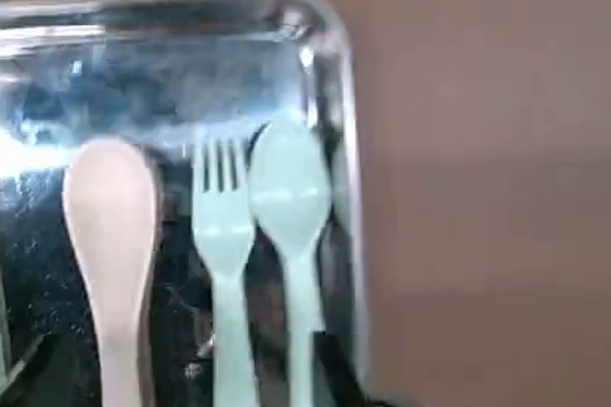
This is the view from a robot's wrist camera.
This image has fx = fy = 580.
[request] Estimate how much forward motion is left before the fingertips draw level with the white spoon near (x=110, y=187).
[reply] 0.082 m more.
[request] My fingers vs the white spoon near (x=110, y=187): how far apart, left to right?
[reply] Maybe 0.039 m to the left.
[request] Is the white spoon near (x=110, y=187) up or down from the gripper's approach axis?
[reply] The gripper should go up.
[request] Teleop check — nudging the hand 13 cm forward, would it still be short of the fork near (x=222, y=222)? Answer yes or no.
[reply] No.
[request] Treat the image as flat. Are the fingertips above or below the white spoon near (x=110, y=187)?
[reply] The fingertips appear below the white spoon near (x=110, y=187) in the image.
